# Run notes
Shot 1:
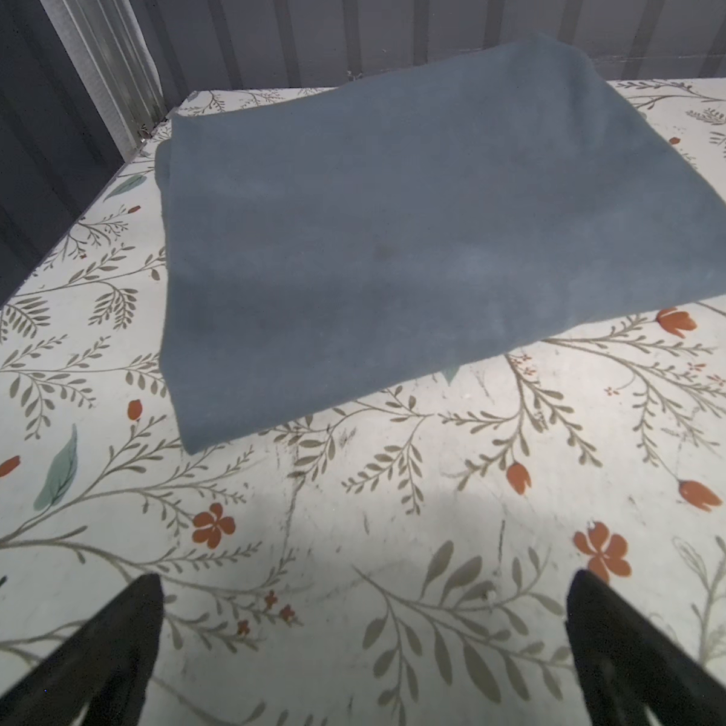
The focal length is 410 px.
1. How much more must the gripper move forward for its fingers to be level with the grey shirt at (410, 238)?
0.12 metres.
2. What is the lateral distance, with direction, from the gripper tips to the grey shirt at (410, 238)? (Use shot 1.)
Right: 0.02 metres.
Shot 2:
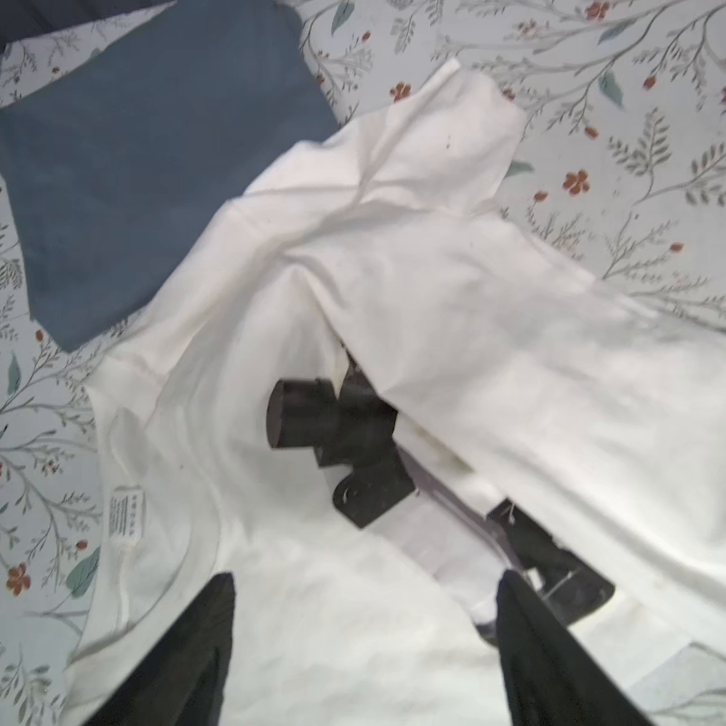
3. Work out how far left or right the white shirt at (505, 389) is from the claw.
Right: 0.08 metres.
